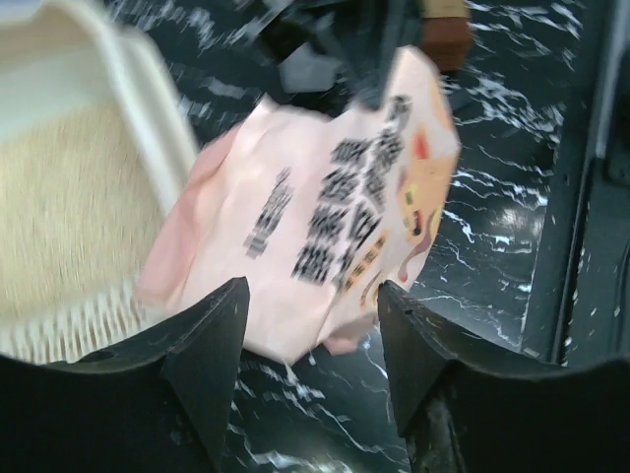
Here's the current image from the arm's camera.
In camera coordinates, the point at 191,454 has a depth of 0.086 metres.
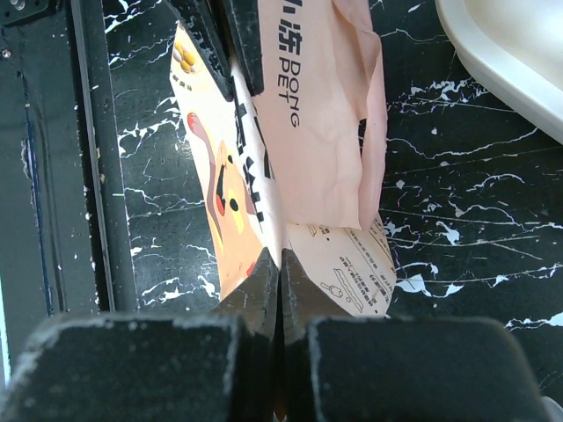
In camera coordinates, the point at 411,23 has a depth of 0.277 metres.
